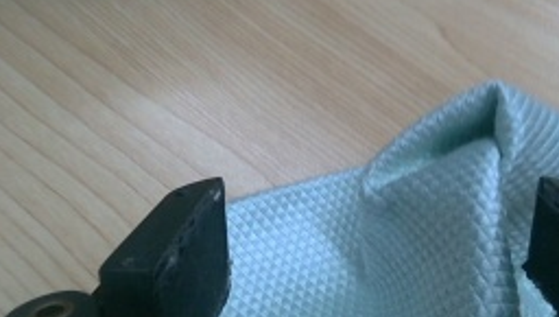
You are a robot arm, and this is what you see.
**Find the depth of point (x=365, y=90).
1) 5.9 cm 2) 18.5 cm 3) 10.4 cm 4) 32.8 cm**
2

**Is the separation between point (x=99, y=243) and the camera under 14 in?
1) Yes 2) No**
1

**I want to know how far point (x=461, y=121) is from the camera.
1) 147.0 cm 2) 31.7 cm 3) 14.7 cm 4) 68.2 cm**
3

